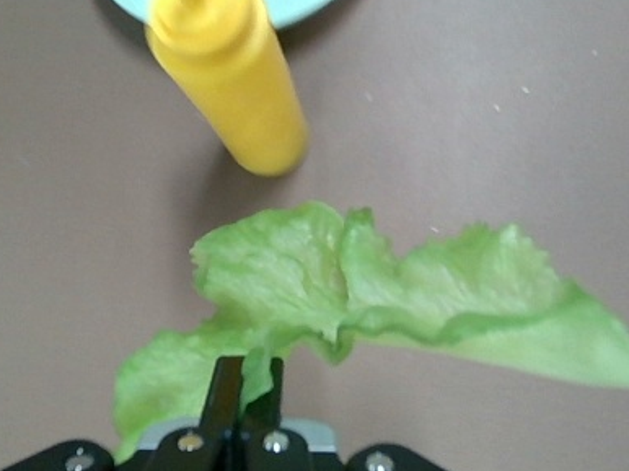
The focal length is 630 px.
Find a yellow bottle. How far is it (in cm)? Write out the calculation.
Position in the image: (209, 33)
Opposite edges: (174, 80), (278, 41)
Size in the image = √((278 − 174)² + (80 − 41)²) = 111 px
True size ≈ 4.3 cm
Depth = focal length × true size ÷ size in the image = 630 × 4.3 ÷ 111 = 24.4 cm
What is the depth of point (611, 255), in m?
0.330
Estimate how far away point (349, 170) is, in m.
0.359
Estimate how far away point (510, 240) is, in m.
0.190
